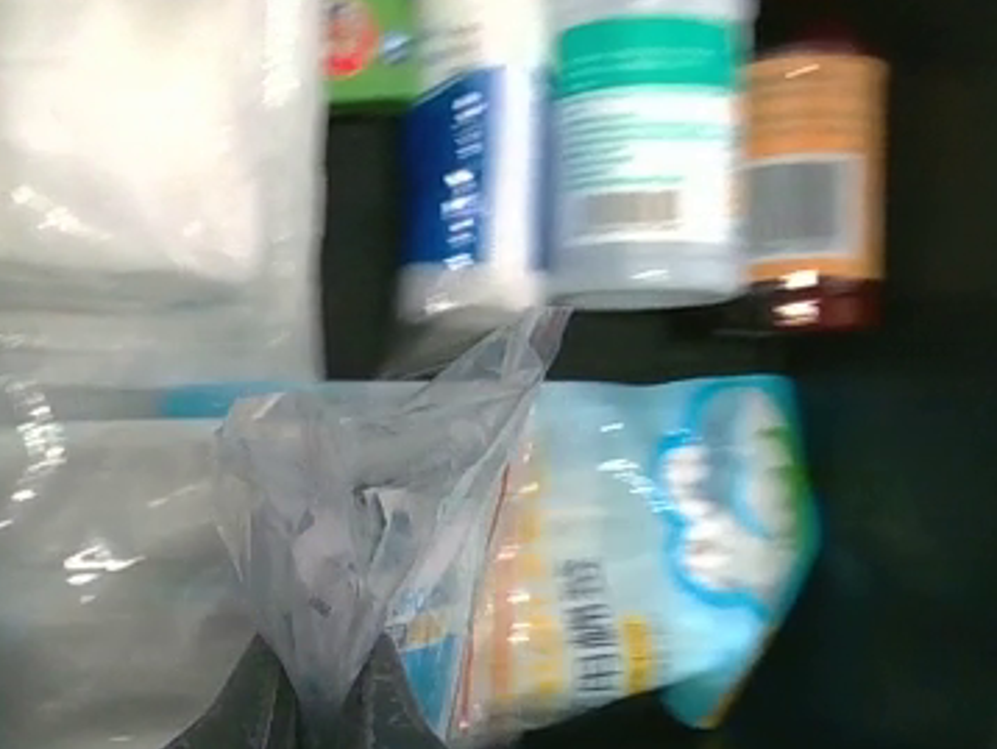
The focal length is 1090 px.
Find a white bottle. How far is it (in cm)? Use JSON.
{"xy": [653, 12], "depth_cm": 21.4}
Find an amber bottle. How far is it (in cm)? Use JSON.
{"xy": [814, 90], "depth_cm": 23.7}
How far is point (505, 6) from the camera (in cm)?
20.9
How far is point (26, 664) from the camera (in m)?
0.192
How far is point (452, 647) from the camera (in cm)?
17.9
